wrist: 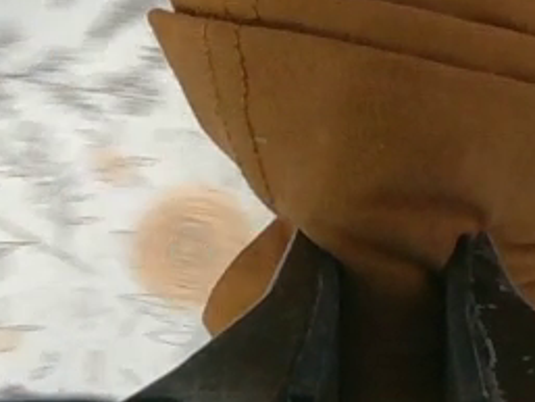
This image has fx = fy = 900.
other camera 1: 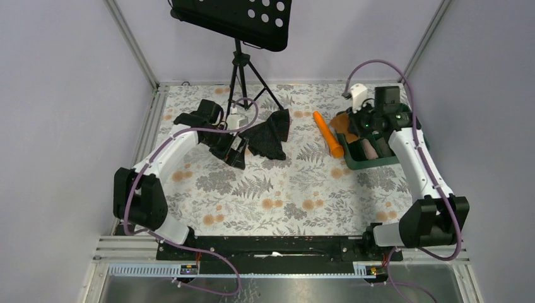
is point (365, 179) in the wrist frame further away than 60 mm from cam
yep

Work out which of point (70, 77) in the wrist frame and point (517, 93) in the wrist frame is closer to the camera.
point (517, 93) in the wrist frame

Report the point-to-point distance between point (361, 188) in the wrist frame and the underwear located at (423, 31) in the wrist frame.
approximately 22 mm

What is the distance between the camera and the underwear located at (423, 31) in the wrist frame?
approximately 111 mm

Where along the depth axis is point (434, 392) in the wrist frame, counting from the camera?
approximately 130 mm

